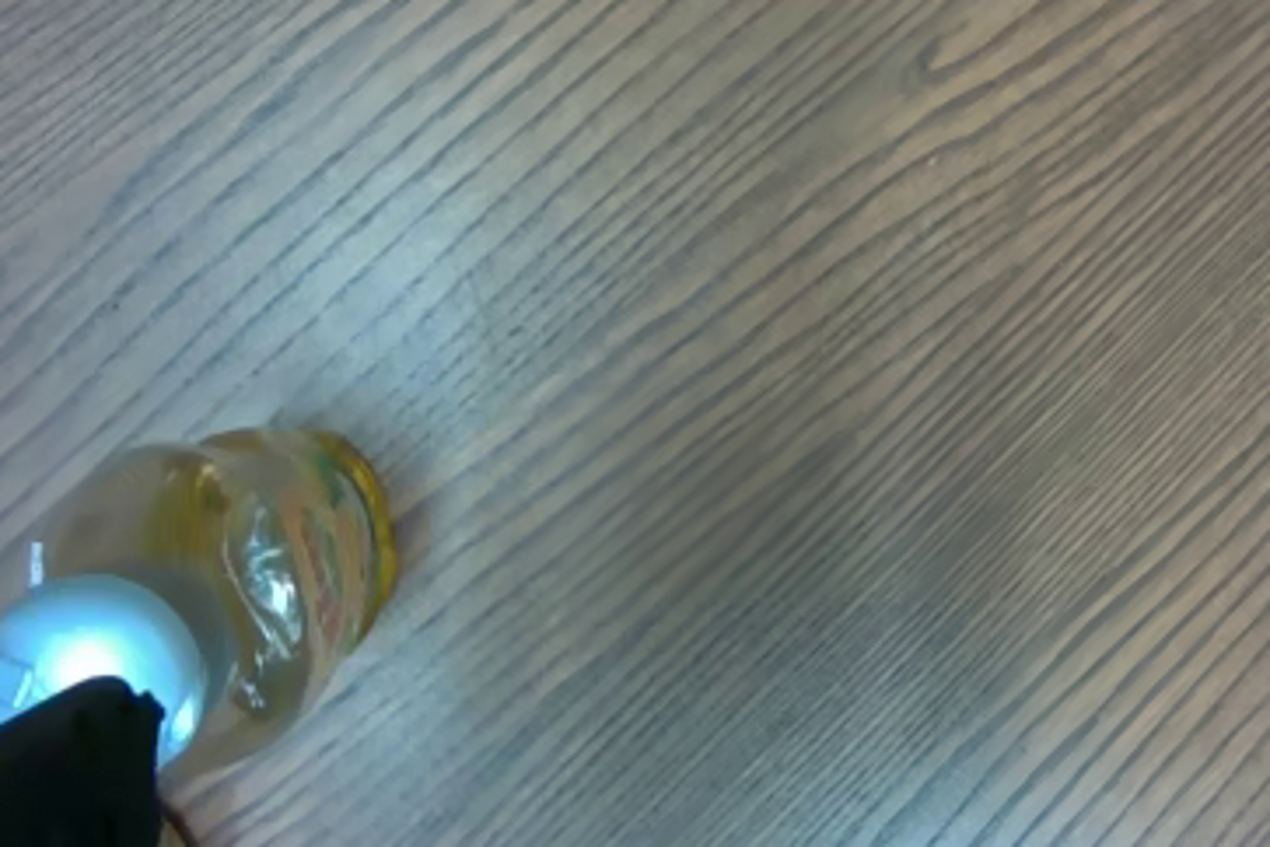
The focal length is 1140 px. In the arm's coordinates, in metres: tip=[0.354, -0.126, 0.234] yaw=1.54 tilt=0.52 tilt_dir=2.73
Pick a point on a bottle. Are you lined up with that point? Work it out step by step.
Bottle: at (211, 558)
Where the gripper would land: (587, 489)
Gap right in the image ≈ -0.074 m
Gap up in the image ≈ -0.002 m
Image right, in the arm's axes = (cos(yaw), sin(yaw)) = (cos(1.54), sin(1.54)) = (0.031, 1.000)
Image up, in the arm's axes = (-sin(yaw), cos(yaw)) = (-1.000, 0.031)
Move = gap right × image right + gap up × image up = -0.074 × (0.031, 1.000) + (-0.002) × (-1.000, 0.031) = (0.000, -0.074) m
Goal = tip + move = (0.354, -0.126) + (0.000, -0.074) = (0.354, -0.200) m
Distance to move = √(0.000² + (-0.074)²) = 0.074 m
Lined up (within 0.02 m)? 0.074 ≥ 0.02, so no
